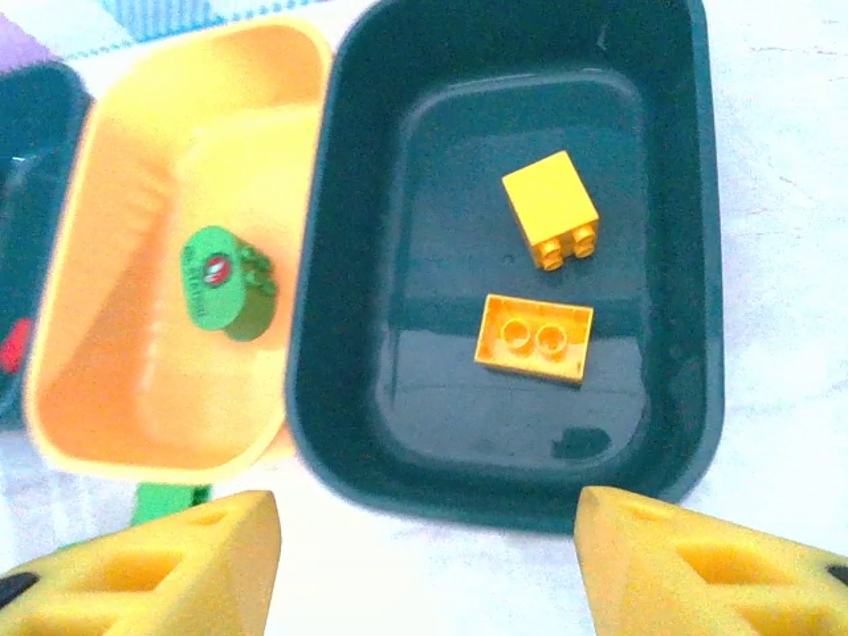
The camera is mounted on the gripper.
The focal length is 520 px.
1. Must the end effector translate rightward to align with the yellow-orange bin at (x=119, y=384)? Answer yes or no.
no
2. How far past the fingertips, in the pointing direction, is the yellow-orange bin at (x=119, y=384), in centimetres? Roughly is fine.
~19 cm
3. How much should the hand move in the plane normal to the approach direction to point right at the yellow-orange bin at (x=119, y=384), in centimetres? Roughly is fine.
left 18 cm, down 10 cm
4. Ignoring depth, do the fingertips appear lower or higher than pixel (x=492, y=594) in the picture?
higher
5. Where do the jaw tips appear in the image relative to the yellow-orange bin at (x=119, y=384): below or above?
below
